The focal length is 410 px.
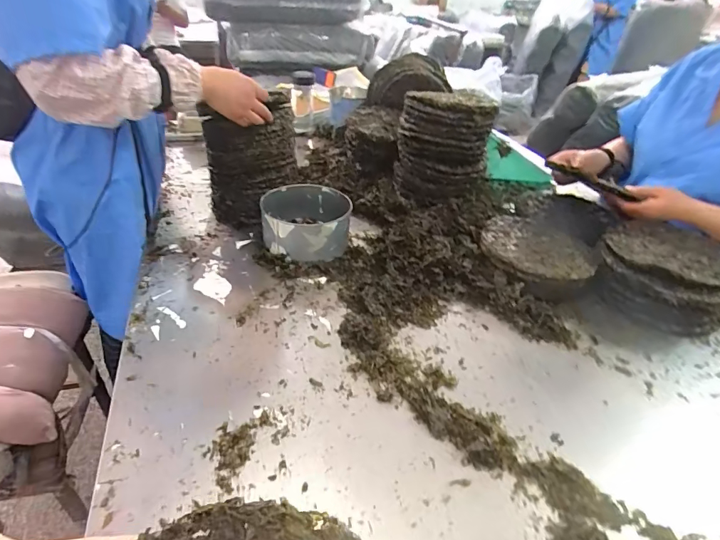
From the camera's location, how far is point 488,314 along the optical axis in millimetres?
747

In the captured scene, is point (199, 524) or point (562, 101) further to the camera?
point (562, 101)

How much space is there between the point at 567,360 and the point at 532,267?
0.583 feet

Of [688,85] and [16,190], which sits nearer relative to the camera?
[688,85]

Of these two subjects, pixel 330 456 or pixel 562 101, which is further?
pixel 562 101

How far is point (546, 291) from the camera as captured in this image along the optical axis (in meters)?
0.78

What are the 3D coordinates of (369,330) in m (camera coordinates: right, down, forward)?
(0.013, 0.097, 0.655)

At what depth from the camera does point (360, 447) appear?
1.680 ft

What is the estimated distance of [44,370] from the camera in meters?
0.77

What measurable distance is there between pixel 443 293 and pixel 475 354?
141 mm

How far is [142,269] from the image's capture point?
28.87 inches

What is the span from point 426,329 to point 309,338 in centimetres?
19.8

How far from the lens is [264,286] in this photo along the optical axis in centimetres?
73.5

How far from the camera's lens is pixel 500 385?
0.62m

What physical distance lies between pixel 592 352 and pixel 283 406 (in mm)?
502

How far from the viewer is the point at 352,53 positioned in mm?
2076

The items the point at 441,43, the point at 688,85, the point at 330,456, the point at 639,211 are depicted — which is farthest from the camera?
the point at 441,43

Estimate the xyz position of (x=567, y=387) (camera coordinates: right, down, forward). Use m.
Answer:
(0.297, 0.172, 0.635)

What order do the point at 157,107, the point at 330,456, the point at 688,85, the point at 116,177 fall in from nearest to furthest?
the point at 330,456, the point at 157,107, the point at 116,177, the point at 688,85

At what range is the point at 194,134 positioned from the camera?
1262 mm

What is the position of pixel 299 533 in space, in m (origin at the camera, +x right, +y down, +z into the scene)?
(-0.034, 0.144, 0.221)

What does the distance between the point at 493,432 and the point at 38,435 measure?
726mm

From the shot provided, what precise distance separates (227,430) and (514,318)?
499 mm
